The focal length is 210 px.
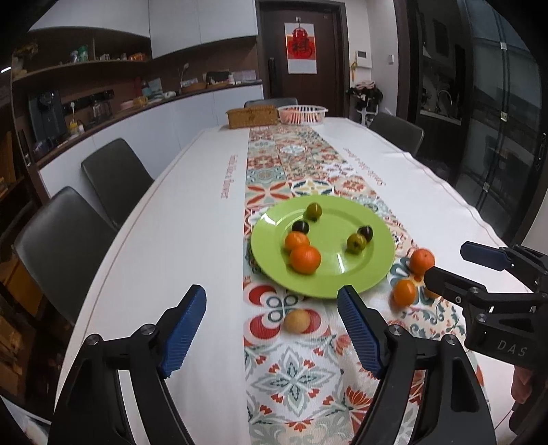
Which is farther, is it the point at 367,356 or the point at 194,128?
the point at 194,128

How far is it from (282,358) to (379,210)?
329 millimetres

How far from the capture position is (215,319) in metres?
0.238

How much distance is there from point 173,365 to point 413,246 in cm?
36.6

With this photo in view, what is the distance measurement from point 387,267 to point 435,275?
145 millimetres

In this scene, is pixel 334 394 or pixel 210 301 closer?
pixel 334 394

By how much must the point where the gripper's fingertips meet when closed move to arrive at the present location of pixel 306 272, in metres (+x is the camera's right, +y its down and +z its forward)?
(0.043, 0.015, 0.129)

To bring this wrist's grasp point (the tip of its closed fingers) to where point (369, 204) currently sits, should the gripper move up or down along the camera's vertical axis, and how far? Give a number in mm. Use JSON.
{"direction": "up", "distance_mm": 94}

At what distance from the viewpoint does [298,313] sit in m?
0.215

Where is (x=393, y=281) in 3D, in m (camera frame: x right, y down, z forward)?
(0.170, 0.068, 0.255)

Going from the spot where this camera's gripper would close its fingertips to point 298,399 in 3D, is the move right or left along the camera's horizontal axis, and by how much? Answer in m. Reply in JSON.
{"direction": "right", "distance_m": 0.027}

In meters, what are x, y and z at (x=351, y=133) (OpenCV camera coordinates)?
(0.358, -0.449, 0.826)

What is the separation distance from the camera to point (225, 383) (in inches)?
6.97

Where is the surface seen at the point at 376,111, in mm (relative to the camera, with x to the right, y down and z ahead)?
(1119, -1305, 1778)

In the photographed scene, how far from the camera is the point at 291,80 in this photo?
1.935 m

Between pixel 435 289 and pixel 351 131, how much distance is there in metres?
0.939

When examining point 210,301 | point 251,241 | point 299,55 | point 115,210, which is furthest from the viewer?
point 299,55

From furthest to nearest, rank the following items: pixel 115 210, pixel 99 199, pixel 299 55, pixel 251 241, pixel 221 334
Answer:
1. pixel 299 55
2. pixel 115 210
3. pixel 99 199
4. pixel 251 241
5. pixel 221 334

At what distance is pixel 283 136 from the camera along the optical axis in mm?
803

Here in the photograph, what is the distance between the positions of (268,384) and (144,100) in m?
2.376

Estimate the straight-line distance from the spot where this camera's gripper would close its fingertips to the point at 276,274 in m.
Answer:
0.132

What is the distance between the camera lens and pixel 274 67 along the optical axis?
181.8 centimetres

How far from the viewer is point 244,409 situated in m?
0.154

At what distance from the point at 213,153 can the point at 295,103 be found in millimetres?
832

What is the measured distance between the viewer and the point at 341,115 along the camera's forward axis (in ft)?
7.013

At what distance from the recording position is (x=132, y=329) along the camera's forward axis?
0.222m
